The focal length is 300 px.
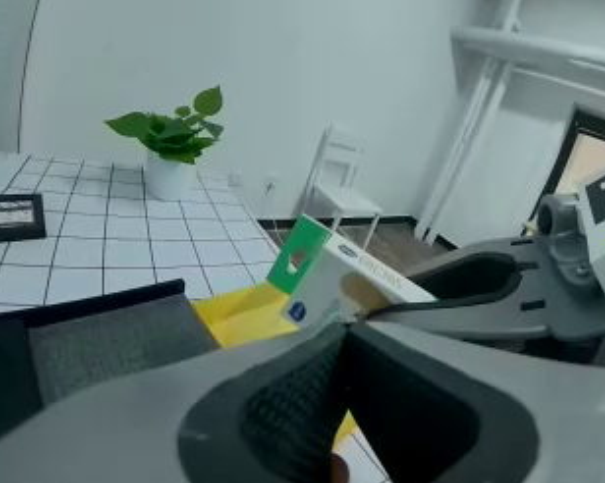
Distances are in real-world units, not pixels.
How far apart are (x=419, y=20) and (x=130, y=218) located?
2451mm

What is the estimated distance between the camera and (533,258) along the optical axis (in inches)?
5.78

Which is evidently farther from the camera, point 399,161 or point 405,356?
point 399,161

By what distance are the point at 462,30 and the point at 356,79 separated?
1293 mm

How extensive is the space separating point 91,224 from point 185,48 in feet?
4.151

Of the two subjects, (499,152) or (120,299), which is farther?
(499,152)

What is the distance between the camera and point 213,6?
1189 millimetres

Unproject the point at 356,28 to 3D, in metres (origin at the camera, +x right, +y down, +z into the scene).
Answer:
(0.336, -1.413, 1.627)

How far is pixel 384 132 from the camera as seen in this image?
7.430ft

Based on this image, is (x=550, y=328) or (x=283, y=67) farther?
(x=283, y=67)

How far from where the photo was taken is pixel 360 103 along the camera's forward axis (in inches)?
78.48

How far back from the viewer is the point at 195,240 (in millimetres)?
494

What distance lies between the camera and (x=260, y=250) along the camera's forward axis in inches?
20.87

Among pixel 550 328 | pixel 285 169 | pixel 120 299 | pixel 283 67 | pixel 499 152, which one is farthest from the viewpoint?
pixel 499 152

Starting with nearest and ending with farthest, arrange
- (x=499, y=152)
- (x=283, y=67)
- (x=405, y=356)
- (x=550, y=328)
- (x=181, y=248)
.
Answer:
(x=405, y=356) → (x=550, y=328) → (x=181, y=248) → (x=283, y=67) → (x=499, y=152)

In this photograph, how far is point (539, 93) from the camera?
195.8cm

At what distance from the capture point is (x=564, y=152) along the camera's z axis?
6.571 ft

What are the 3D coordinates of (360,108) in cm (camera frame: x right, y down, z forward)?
(42.3, -98.4, 202.4)

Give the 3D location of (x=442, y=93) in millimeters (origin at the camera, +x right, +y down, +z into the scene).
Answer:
(1312, -1366, 2343)

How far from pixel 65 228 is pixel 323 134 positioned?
5.994ft

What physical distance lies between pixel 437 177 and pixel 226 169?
2.177 meters

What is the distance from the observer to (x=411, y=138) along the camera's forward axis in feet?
8.041

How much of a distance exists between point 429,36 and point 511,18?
0.800m
